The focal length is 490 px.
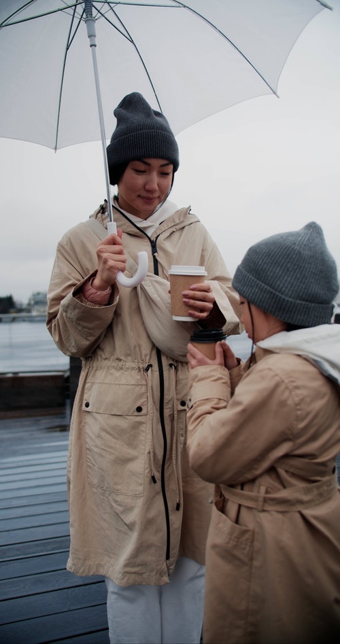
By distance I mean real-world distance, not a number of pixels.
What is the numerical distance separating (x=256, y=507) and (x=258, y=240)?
0.61 metres

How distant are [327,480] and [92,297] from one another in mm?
764

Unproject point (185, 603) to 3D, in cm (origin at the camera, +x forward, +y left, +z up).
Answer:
(154, -5, -89)

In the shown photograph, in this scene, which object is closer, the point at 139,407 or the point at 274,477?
the point at 274,477

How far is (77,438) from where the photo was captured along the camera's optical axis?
1492mm

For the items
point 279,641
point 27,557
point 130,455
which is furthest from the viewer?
point 27,557

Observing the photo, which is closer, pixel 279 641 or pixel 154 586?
pixel 279 641

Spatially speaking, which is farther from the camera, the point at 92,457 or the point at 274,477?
the point at 92,457

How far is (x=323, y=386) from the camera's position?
1.02 metres

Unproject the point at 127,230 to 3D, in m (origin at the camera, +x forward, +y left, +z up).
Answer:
(1.51, 0.13, 0.28)

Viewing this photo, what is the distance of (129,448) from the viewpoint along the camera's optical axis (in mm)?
1417

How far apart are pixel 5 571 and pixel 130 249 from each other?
1.72 m

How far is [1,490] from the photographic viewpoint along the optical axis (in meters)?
3.21

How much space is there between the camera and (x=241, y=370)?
1323 millimetres

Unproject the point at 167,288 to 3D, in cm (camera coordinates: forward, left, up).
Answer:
(141, 1, 10)

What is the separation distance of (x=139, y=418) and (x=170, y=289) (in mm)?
390

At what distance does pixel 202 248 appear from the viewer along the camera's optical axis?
1.64 metres

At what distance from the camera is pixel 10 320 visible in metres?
8.79

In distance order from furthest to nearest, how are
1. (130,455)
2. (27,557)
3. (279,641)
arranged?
(27,557)
(130,455)
(279,641)

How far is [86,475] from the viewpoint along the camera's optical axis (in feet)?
4.89

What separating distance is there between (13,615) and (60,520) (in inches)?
31.8

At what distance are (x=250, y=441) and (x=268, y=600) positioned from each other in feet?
1.17

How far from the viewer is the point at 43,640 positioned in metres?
1.83
